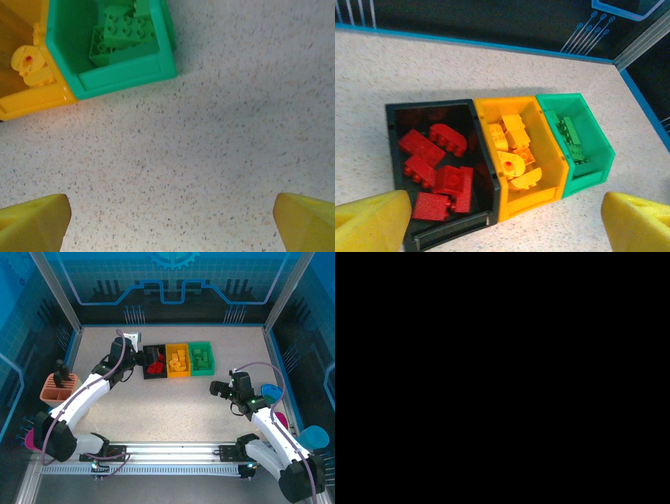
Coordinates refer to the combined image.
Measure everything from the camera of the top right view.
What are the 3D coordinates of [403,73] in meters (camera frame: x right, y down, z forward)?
(-0.185, -0.098, 0.387)

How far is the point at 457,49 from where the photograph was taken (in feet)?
1.546

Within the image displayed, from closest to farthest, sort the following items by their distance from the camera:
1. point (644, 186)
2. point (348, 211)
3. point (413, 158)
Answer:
point (348, 211)
point (413, 158)
point (644, 186)

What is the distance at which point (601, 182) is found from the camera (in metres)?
0.399

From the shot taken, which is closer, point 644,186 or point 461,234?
point 461,234

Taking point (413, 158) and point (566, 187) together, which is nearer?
point (413, 158)

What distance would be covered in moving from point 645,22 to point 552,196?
0.638 metres

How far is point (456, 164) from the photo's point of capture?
337mm

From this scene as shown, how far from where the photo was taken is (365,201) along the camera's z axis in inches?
3.09

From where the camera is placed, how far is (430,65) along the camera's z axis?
421mm

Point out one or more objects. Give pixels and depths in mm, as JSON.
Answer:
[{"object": "black rectangular open-top bin", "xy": [432, 103], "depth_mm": 289}, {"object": "yellow rectangular bin", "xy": [505, 100], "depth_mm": 347}, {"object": "green rectangular bin", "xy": [562, 96], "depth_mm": 408}]

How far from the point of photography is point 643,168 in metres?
0.522

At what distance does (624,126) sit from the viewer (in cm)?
57.7

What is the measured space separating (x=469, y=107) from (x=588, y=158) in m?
0.268

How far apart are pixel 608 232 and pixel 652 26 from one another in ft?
2.624

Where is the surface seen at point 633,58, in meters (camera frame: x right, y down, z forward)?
(0.459, -0.234, 0.725)

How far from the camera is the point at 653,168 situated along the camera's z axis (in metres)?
0.537

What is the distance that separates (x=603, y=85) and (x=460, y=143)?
20.22 inches
